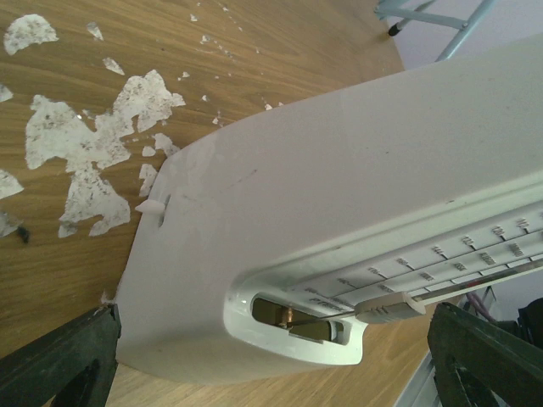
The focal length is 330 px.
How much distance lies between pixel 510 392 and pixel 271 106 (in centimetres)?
24.0

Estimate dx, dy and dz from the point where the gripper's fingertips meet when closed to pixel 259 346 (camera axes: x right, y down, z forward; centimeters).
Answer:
(-0.4, 0.9, 0.8)

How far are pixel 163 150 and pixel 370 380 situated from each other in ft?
0.756

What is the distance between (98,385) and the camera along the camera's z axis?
8.4 cm

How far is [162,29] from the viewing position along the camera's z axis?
0.203m

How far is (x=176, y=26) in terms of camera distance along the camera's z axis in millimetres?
213

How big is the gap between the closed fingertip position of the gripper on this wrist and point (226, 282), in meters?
0.019

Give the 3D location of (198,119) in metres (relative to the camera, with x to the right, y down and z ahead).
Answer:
(-0.044, -0.053, 0.203)

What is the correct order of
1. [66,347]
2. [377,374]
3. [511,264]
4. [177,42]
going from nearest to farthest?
[66,347] < [511,264] < [177,42] < [377,374]

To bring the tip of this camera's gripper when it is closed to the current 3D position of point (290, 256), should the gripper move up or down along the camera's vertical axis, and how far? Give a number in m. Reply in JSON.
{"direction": "up", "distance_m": 0.021}

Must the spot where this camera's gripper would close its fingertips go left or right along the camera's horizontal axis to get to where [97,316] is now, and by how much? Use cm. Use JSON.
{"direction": "left", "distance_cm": 4.5}

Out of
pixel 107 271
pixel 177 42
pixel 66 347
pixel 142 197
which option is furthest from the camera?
pixel 177 42

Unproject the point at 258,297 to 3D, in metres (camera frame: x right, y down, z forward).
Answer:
(-0.004, 0.029, 0.106)

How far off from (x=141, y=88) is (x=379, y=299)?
15.8 centimetres

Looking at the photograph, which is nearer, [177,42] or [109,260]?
[109,260]

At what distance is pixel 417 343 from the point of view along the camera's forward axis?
0.345 metres

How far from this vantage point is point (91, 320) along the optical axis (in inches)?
3.25

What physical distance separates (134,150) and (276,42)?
20.1 centimetres

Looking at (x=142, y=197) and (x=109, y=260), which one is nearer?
(x=109, y=260)

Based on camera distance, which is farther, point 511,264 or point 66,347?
point 511,264

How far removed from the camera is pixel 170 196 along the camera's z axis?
147 millimetres

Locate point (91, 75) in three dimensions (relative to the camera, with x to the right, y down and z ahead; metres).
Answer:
(-0.086, -0.063, 0.159)

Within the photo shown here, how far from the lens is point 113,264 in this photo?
0.463 ft

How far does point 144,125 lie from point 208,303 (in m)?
0.112

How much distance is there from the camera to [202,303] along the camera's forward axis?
0.333 feet

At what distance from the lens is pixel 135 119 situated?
0.558 ft
